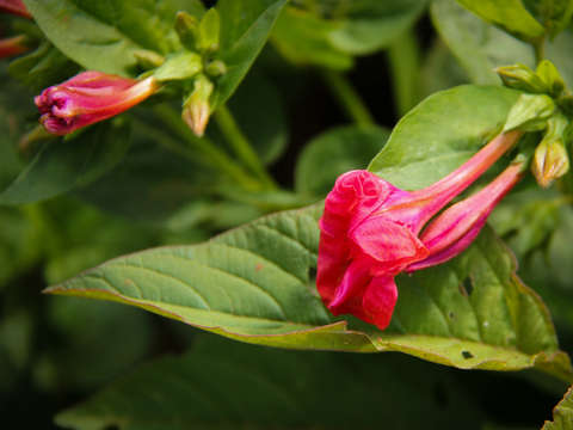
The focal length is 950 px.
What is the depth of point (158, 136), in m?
0.21
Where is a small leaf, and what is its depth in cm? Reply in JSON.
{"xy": [443, 134], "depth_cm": 15.0}
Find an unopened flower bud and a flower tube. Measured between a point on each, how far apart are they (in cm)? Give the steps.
Unopened flower bud: at (90, 99), depth ≈ 14.9 cm
Flower tube: at (383, 234), depth ≈ 13.5 cm
Difference in the image plane ≈ 5.0 cm
Depth difference = 14.9 - 13.5 = 1.4 cm
Distance = √(difference in the image plane² + depth difference²) = √(5.0² + 1.4²) = 5.2 cm
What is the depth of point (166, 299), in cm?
14.8
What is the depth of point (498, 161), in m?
0.15
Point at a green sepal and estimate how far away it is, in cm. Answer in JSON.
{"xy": [179, 67], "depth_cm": 16.0}
